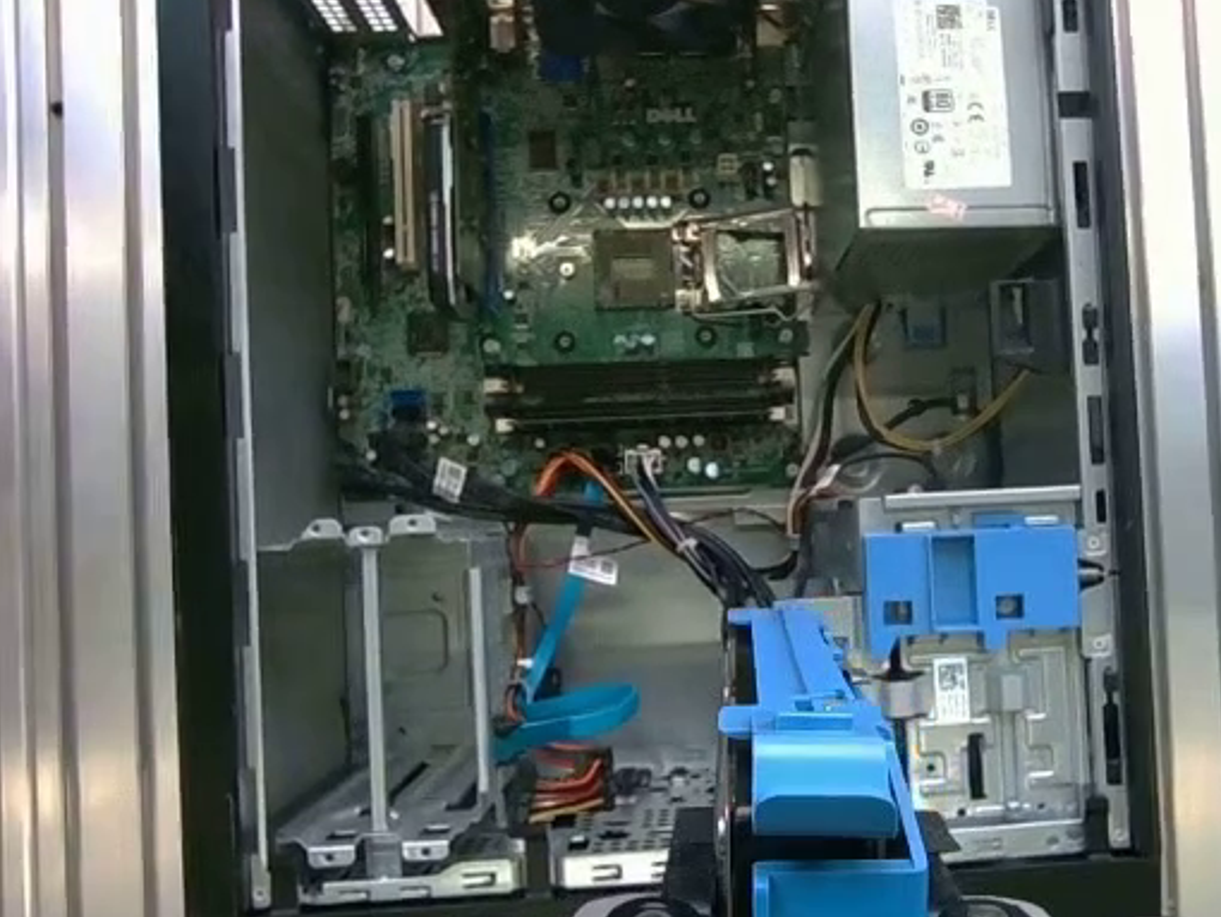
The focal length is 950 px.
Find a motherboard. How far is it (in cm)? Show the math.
Pixel: (573, 238)
Edge pixels: (336, 262), (805, 262)
Size in the image = 805 − 336 = 469 px
True size ≈ 24.7 cm
Depth = focal length × true size / size in the image = 950 × 24.7 / 469 = 50.0 cm
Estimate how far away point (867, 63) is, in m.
0.375
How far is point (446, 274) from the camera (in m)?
0.432
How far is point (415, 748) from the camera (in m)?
0.500
